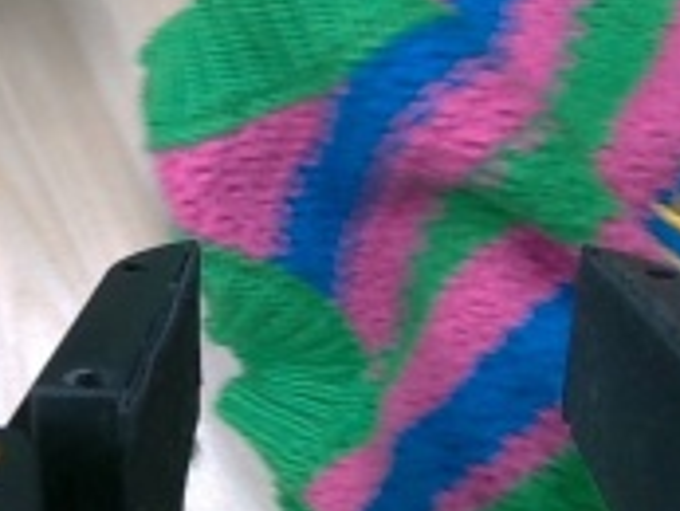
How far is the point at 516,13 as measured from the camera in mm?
170

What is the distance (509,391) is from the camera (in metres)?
0.132

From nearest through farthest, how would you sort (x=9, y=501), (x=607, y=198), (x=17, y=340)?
(x=9, y=501)
(x=607, y=198)
(x=17, y=340)

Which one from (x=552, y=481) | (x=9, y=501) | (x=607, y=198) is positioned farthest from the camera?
(x=607, y=198)

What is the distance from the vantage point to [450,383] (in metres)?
0.142

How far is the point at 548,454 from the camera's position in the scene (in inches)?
4.96

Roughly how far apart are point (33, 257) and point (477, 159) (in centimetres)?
12.3

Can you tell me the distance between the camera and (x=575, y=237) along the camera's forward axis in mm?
143

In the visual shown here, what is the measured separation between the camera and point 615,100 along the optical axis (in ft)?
0.515

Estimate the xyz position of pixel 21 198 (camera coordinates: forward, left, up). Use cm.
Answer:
(21.9, 8.3, 1.5)

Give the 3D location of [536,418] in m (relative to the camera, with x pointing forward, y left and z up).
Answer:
(0.128, -0.029, -0.024)

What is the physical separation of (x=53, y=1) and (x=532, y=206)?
169 millimetres

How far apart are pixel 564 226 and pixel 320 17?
0.053 m

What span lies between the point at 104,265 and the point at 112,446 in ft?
0.468

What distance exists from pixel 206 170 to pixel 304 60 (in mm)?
25

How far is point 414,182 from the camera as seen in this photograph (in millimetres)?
145

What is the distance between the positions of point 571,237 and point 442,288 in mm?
23

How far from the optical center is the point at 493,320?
13.9cm

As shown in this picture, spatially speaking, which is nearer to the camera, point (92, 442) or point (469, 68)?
point (92, 442)

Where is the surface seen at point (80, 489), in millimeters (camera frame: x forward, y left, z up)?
(69, 21, -19)

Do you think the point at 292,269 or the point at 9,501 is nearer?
the point at 9,501

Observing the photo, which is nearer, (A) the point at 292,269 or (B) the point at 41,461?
(B) the point at 41,461

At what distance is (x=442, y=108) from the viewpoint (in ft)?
0.455
